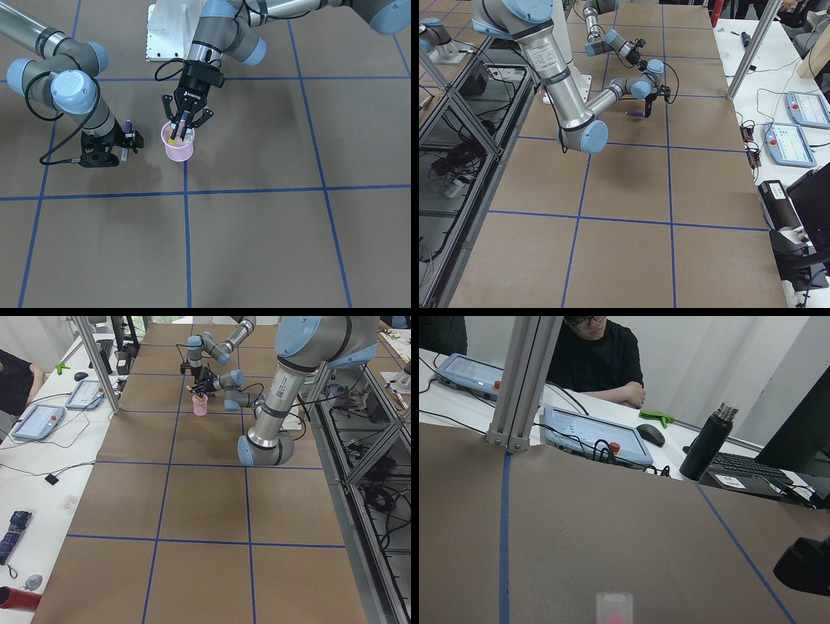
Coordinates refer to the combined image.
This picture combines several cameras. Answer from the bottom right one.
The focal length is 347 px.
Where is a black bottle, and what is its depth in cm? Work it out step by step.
Pixel: (703, 450)
Edge pixels: (699, 435), (720, 448)
Span in pixels = √((720 − 699)² + (448 − 435)²) = 25 px
Physical span ≈ 6.9 cm
Distance = focal length × physical span / span in pixels = 347 × 6.9 / 25 = 95.8 cm
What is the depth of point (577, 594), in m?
0.387
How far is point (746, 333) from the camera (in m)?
2.246
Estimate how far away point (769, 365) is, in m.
2.056
